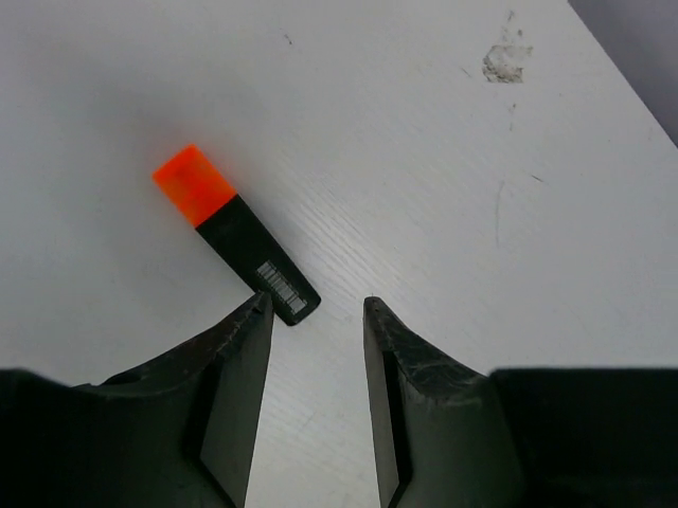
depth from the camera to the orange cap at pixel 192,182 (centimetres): 20
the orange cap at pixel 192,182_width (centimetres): 3
